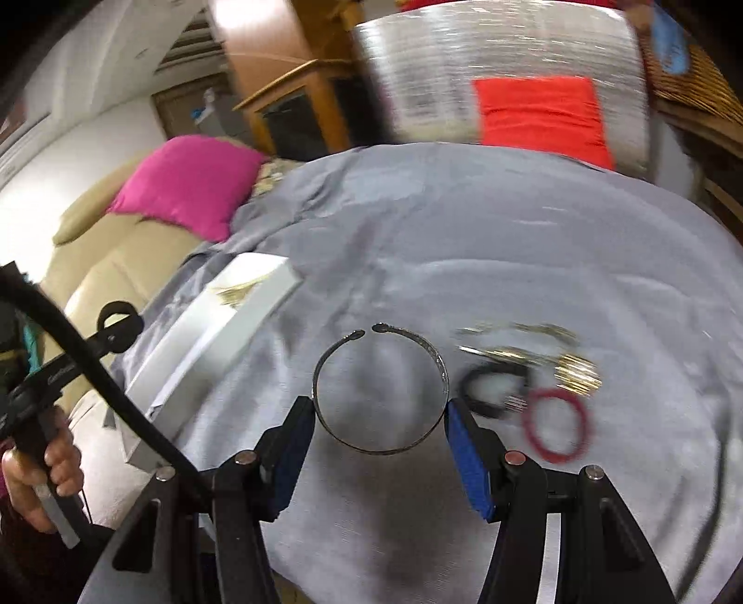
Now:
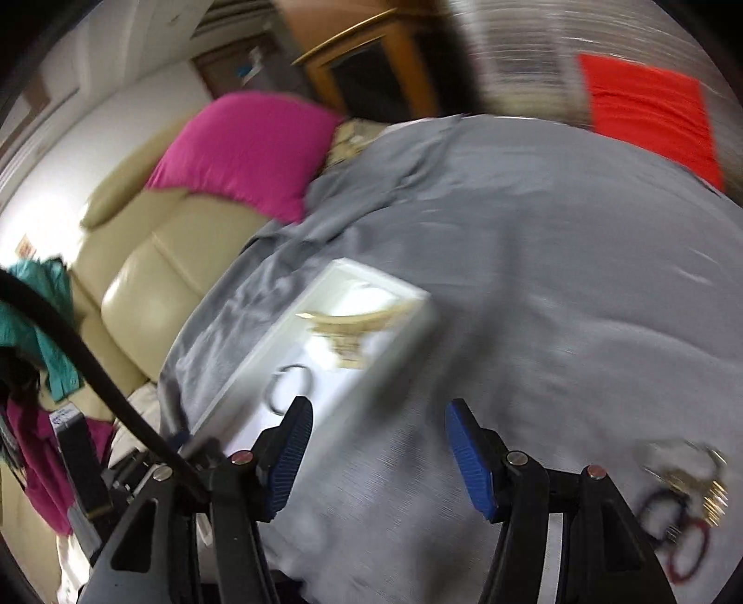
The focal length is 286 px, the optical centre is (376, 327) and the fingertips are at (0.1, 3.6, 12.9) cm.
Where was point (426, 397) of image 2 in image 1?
[280, 322]
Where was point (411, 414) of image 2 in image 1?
[266, 332]
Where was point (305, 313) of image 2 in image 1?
[213, 289]
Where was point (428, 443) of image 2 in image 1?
[275, 348]
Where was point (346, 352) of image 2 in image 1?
[235, 306]
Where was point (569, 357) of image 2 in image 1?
[394, 289]
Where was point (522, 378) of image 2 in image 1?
[352, 306]
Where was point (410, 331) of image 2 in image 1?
[274, 283]
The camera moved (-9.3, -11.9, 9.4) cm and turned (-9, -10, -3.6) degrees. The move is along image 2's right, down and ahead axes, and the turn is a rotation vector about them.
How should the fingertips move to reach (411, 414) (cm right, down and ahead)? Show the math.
In image 1: (266, 332)
Lens distortion: small
Without the rotation = (266, 332) rotated by (9, 10, 3.6) degrees = (321, 282)
Disparity in y = 282 - 414 = -132 px
Pixels from centre = 282 - 327 = -45 px
Depth = (focal length * move down - pixels from centre * move ahead) / disparity = (286 * (-11.9) - (-45) * 9.4) / (-132) = (-3403.4 - (-423)) / (-132) = -2980.4 / (-132) = 22.6 cm
Right of the camera ~ 2.9 cm
Down from the camera ~ 7.1 cm
Offset = (right, down, depth) - fingertips = (2.9, 7.1, 22.6) - (0.1, 3.6, 12.9) = (2.8, 3.5, 9.7) cm
Would the fingertips close on that exact spot? no
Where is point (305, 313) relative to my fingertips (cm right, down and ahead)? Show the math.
In image 1: (213, 289)
Lens distortion: too large to triangulate
Depth by eye ~ 31.9 cm
Right of the camera ~ -8.1 cm
Down from the camera ~ -1.6 cm
Offset = (right, down, depth) - fingertips = (-8.1, -1.6, 31.9) - (0.1, 3.6, 12.9) = (-8.2, -5.2, 19.0) cm
Would the fingertips close on that exact spot? no
